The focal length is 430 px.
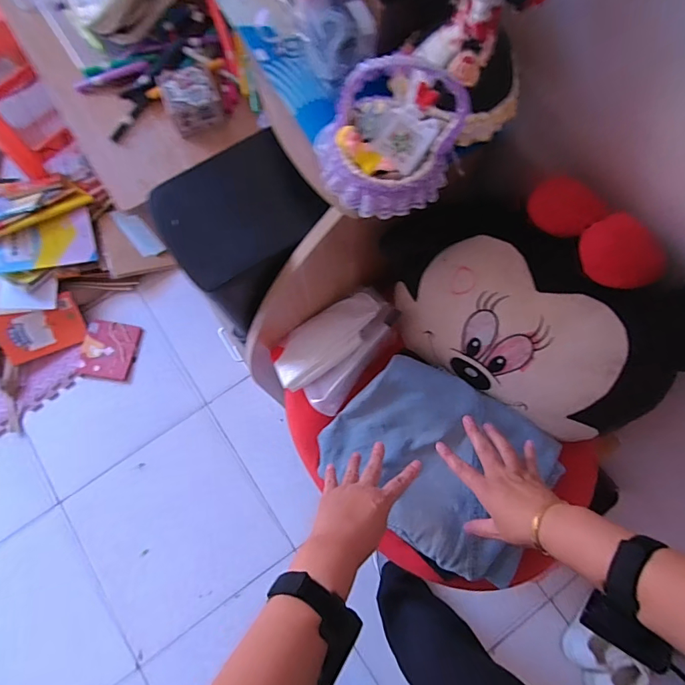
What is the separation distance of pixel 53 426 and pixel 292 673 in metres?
1.409

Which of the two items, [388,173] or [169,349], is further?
[169,349]

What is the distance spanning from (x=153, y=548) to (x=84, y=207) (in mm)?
1136

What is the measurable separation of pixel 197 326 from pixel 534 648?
1406mm

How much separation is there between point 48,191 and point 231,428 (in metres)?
1.020

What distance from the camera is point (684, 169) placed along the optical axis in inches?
17.81

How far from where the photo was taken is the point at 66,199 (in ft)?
4.674

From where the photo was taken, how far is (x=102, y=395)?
4.670 ft

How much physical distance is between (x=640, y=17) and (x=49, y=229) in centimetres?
160.0

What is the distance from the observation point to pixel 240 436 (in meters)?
1.391

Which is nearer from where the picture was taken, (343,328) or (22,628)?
(343,328)

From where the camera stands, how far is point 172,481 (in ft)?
4.471

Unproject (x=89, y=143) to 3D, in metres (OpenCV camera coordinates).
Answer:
(-0.430, -0.338, 0.731)

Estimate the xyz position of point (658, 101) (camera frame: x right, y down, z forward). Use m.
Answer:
(0.326, -0.249, 0.443)

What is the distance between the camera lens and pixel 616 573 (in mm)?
382

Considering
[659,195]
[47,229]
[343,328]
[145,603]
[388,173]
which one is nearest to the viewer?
[388,173]

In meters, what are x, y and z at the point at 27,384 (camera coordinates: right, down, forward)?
(-1.037, 0.137, 1.413)

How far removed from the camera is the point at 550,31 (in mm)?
500

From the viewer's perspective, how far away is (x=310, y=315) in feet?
2.437

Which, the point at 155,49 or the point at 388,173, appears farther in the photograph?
the point at 155,49

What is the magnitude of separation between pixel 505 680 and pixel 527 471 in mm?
362

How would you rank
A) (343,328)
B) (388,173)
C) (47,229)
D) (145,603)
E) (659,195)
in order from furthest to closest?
(47,229)
(145,603)
(343,328)
(659,195)
(388,173)

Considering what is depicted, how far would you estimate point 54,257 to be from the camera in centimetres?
140.7
